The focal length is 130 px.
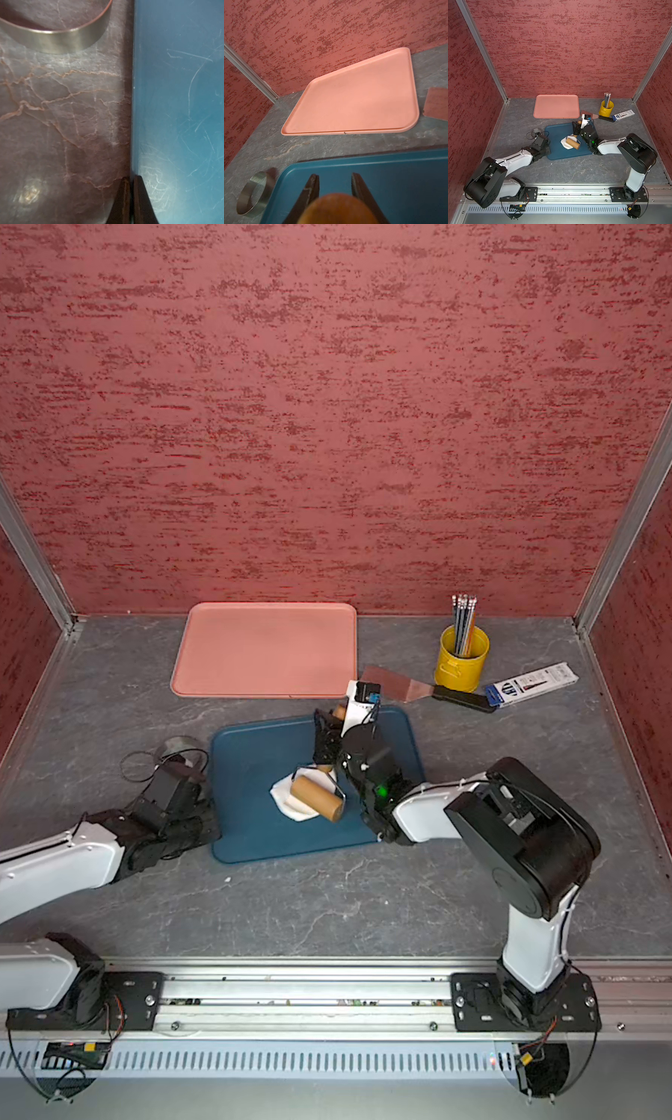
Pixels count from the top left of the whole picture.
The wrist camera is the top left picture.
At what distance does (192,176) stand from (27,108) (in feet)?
0.445

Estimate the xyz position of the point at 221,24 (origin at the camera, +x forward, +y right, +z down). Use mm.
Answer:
(109, 110, -82)

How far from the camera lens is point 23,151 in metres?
0.092

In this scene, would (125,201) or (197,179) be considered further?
(197,179)

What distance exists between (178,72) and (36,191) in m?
0.135

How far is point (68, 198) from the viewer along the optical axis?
95 millimetres

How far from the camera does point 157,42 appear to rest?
100 millimetres

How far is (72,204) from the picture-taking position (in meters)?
0.095

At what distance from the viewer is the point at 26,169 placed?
0.092m

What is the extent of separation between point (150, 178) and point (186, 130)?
1.93 inches

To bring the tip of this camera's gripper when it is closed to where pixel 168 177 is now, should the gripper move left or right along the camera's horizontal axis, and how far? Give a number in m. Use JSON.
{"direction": "right", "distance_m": 0.031}

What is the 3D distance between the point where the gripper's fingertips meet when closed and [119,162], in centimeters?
1.6

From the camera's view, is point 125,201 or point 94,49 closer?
point 125,201

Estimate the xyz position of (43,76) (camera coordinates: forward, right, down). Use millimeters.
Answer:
(95, -46, -23)

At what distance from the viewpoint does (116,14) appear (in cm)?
10.3

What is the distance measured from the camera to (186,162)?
0.326 ft

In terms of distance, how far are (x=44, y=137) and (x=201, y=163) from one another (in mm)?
127

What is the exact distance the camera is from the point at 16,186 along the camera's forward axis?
91 mm

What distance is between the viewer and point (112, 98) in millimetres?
101

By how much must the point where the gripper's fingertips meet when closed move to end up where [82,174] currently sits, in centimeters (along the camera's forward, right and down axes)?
(0.2, -3.6, -0.7)

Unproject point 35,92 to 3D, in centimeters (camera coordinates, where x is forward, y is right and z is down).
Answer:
(9.4, -5.0, -1.2)

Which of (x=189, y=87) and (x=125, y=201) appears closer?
(x=125, y=201)

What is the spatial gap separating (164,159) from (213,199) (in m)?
0.062

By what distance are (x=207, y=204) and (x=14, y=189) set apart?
14.9 cm

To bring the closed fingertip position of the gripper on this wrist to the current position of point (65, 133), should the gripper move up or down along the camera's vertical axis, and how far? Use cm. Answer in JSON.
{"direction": "up", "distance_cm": 3.6}
